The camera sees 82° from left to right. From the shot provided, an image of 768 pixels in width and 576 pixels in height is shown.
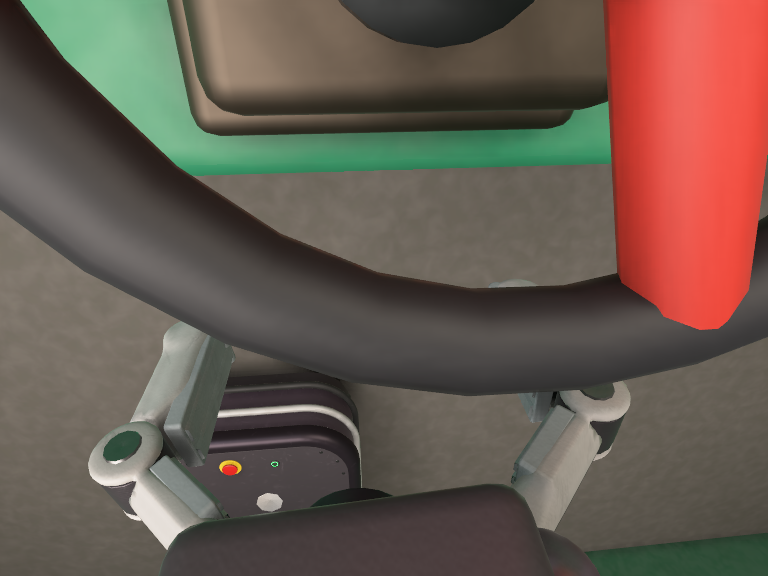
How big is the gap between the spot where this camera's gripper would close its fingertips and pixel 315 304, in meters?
0.087

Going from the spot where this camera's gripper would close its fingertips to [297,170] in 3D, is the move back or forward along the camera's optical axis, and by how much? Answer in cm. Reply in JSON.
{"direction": "forward", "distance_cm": 5.2}

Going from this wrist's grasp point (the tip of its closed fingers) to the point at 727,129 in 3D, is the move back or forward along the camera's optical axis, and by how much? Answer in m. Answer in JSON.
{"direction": "back", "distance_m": 0.092}

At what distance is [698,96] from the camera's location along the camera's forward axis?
0.028 m

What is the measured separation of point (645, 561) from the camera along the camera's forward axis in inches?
71.62

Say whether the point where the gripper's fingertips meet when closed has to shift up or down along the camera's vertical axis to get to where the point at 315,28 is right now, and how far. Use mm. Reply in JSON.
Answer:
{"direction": "up", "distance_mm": 55}

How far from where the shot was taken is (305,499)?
1.070m

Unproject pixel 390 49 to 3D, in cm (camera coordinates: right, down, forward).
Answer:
(0.1, -4.5, 8.2)

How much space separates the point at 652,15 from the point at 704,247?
0.017 m

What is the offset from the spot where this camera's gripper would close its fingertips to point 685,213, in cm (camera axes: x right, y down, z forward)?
(2.9, -1.4, -8.8)

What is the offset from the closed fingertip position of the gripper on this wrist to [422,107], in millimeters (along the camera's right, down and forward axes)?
(15, -46, -29)

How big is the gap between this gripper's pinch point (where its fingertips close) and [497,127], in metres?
0.084

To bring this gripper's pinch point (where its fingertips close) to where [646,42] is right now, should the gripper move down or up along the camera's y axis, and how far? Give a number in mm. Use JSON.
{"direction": "up", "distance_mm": 24}

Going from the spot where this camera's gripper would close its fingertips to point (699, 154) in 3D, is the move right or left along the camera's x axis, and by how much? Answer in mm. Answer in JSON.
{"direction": "right", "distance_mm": 28}

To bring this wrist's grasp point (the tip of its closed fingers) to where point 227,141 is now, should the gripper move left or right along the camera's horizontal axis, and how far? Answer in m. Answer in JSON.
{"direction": "left", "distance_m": 0.049}

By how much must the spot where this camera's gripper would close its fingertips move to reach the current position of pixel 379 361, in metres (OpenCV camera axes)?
(0.007, -0.002, -0.085)

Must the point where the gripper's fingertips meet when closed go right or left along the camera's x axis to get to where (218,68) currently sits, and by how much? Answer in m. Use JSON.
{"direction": "left", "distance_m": 0.024}

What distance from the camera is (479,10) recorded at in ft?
0.228
